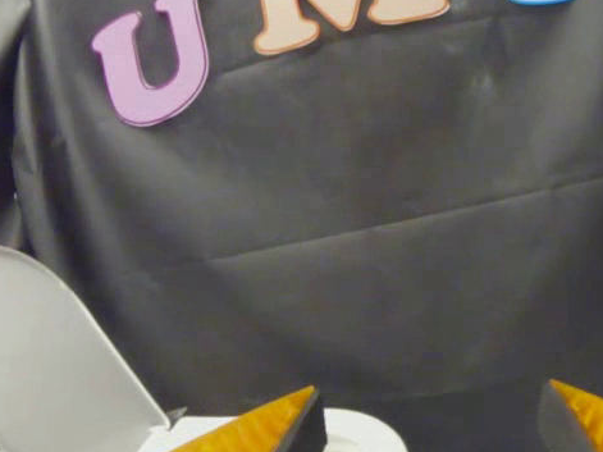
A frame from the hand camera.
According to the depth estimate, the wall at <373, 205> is 745mm from the camera.
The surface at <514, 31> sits 638mm from the camera.
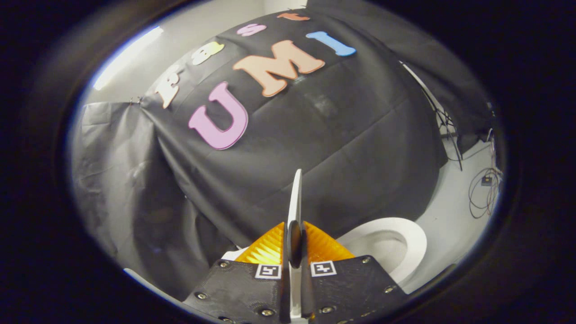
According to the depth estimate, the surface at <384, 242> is 321mm from the camera.
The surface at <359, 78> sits 532mm from the camera.
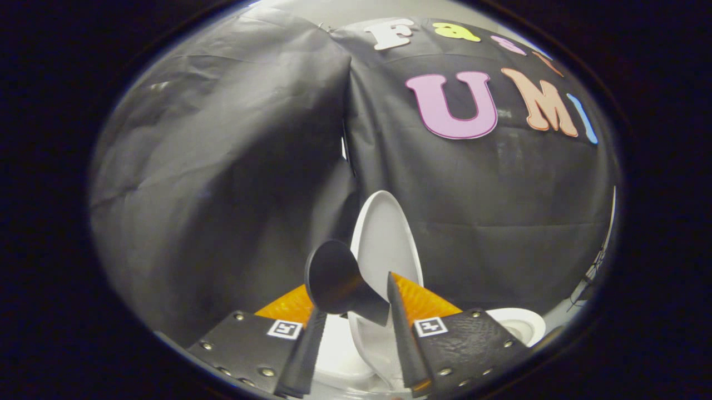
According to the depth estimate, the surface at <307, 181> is 418mm from the camera.
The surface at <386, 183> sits 582mm from the camera.
